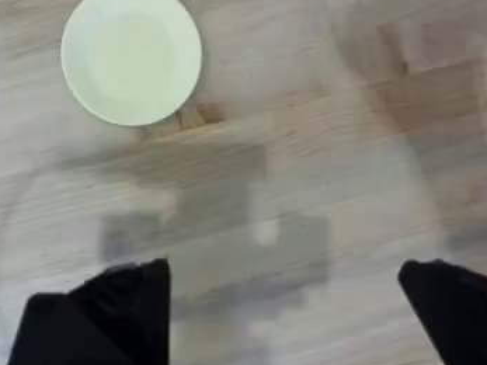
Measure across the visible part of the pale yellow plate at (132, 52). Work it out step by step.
Actual span ≈ 11.7 cm
Edges: (61, 54), (202, 54)
Span in pixels = 202 − 61 = 141 px
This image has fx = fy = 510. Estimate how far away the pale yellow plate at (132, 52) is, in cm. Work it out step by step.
Distance from the camera = focal length × actual span ÷ span in pixels = 510 × 11.7 ÷ 141 = 42.3 cm
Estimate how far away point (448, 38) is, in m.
0.437
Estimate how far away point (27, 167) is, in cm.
43.0
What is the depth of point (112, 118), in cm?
42.5
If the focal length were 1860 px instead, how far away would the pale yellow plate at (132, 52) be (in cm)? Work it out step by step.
Distance from the camera = focal length × actual span ÷ span in pixels = 1860 × 11.7 ÷ 141 = 154.3 cm
